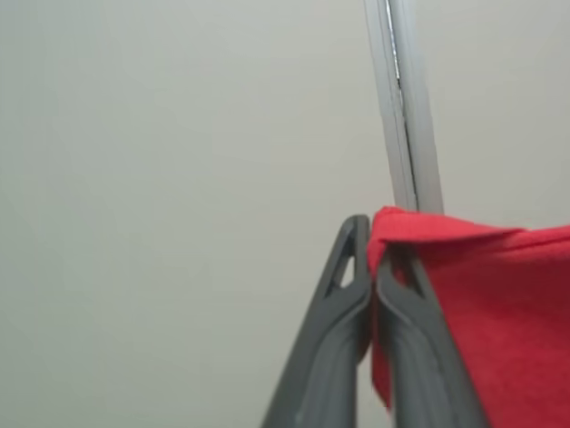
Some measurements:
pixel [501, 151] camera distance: 59.8 centimetres.
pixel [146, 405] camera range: 65.6 centimetres.
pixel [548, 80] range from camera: 58.6 centimetres.
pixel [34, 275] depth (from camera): 65.2 centimetres.
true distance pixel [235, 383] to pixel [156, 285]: 17.0 centimetres.
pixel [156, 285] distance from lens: 64.3 centimetres.
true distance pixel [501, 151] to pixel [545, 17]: 21.4 centimetres.
